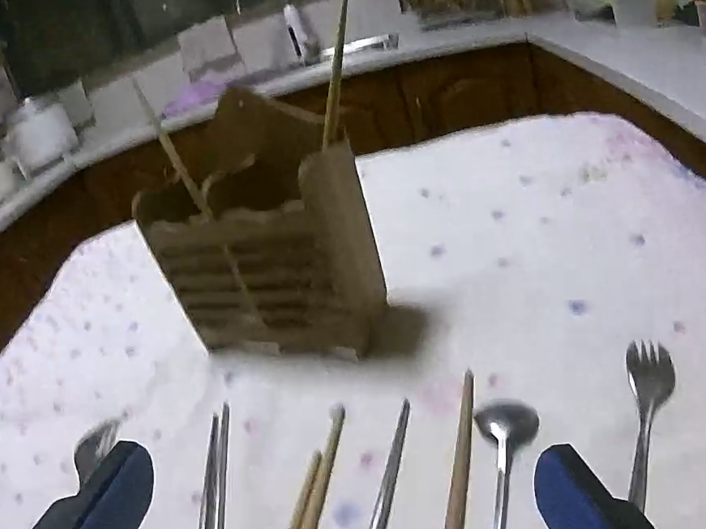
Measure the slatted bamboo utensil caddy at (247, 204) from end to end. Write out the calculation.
Actual span ~ 18.7 cm
Edges: (221, 98), (285, 351)
Apparent span = sqrt((285 - 221)**2 + (351 - 98)**2) = 261 px
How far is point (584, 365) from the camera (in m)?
0.267
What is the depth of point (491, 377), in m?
0.285
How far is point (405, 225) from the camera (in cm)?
46.5
